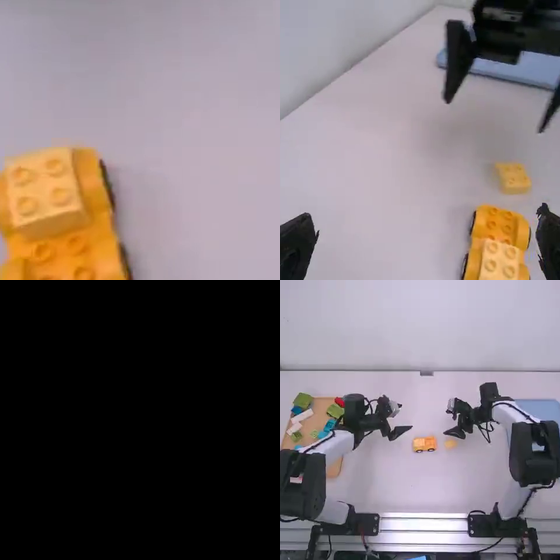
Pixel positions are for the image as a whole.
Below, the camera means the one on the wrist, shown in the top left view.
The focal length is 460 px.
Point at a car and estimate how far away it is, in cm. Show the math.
Location: (69, 278)
Endpoints: (6, 256), (115, 230)
Apparent size = sqrt((115 - 6)^2 + (256 - 230)^2) = 112 px
Physical size: about 5.2 cm
Distance from the camera = focal length * physical size / apparent size = 460 * 5.2 / 112 = 21.4 cm
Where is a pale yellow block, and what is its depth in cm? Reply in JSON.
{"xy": [48, 189], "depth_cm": 20.9}
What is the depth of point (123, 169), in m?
0.260
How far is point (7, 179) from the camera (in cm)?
21.5
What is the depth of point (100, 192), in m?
0.220
